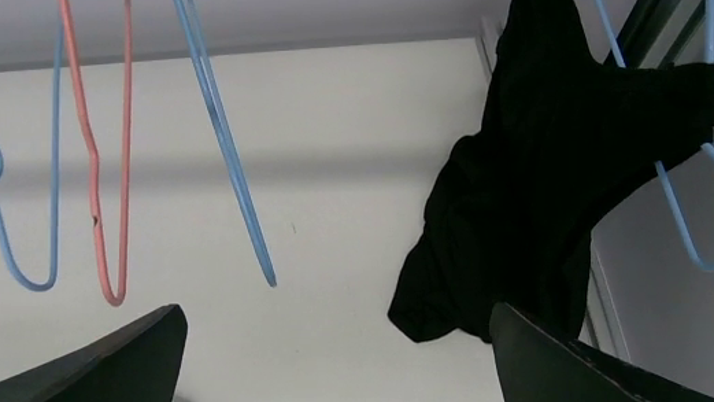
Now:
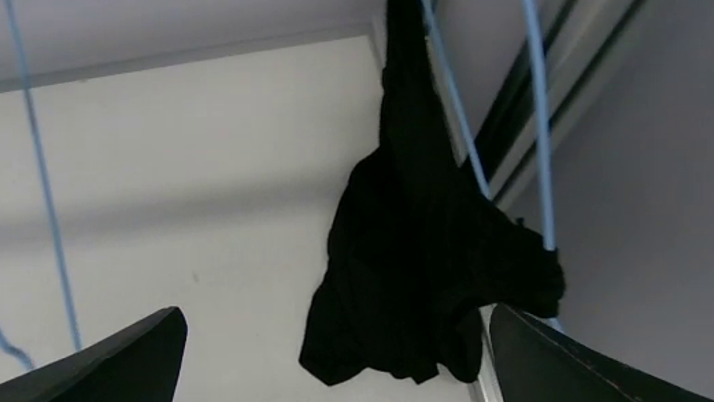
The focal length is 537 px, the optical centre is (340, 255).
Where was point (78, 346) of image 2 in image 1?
[177, 278]
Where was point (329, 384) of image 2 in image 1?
[417, 341]
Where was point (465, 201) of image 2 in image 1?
[601, 80]
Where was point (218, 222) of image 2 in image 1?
[320, 184]
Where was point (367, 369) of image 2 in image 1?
[457, 330]
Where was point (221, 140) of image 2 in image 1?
[329, 114]
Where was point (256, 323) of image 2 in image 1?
[349, 276]
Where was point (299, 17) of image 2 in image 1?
[412, 16]
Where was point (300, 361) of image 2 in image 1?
[389, 316]
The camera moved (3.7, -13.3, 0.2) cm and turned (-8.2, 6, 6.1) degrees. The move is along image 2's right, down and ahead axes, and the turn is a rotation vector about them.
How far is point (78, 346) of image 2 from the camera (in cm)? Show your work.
Same point in image 1: (177, 278)
Lens distortion: small
Without the rotation = (177, 278) rotated by (8.2, -6, -6.1) degrees = (112, 221)
Shift in y = 221 - 346 = -125 px
Pixels from centre = 221 - 255 = -34 px
Depth = (focal length * move down - pixels from centre * move ahead) / shift = (537 * (-13.3) - (-34) * 0.2) / (-125) = (-7142.1 - (-6.8)) / (-125) = -7135.3 / (-125) = 57.1 cm
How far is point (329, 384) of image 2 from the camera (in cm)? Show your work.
Same point in image 1: (417, 341)
Lens distortion: small
Without the rotation = (417, 341) rotated by (8.2, -6, -6.1) degrees = (364, 258)
Shift in y = 258 - 384 = -126 px
Pixels from centre = 258 - 255 = 3 px
Depth = (focal length * move down - pixels from centre * move ahead) / shift = (537 * (-13.3) - 3 * 0.2) / (-126) = (-7142.1 - 0.6) / (-126) = -7142.7 / (-126) = 56.7 cm
